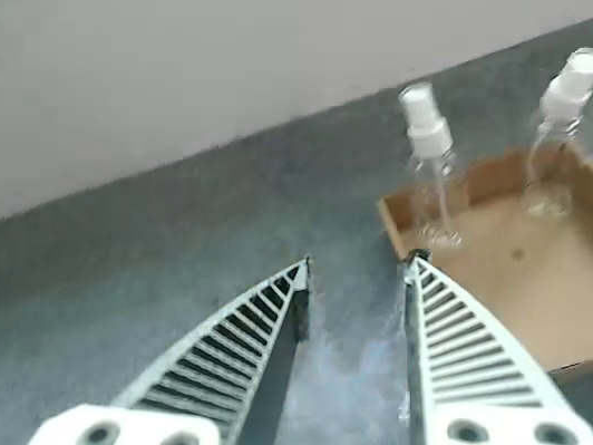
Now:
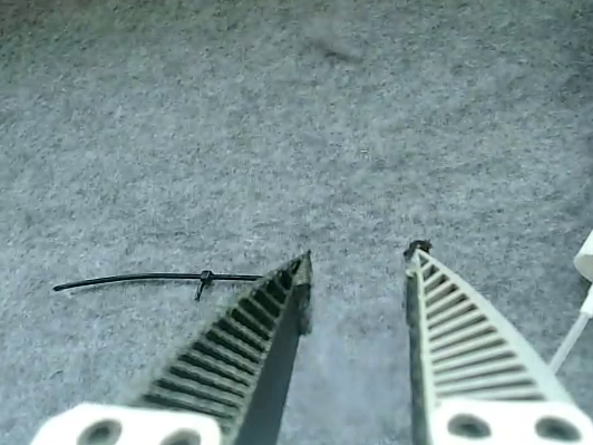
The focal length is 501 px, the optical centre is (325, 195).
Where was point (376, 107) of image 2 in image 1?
hidden
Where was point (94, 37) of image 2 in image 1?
[38, 332]
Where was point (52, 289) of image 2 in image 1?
out of view
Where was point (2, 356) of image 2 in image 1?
out of view
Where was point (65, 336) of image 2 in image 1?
out of view
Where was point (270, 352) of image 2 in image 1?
on the gripper
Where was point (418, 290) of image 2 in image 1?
on the gripper
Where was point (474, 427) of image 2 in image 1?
on the gripper
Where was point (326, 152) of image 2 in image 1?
hidden
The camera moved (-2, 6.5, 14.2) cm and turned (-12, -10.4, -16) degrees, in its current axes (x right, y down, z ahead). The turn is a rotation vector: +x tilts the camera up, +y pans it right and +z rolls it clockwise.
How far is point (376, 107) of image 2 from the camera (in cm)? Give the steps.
In image 1: hidden, so can't triangulate
Depth ~ 24.6 cm
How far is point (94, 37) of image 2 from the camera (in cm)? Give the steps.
In image 1: (38, 332)
Lens distortion: small
Corrected for the turn = (38, 332) rotated by (12, 10.4, 16) degrees = (142, 155)
Parallax in y = 155 - 37 = 118 px
Pixels from centre = 155 - 195 = -40 px
Depth = (focal length * move down - pixels from centre * move ahead) / parallax = (501 * 6.5 - (-40) * 14.2) / 118 = (3256.5 - (-568)) / 118 = 3824.5 / 118 = 32.4 cm
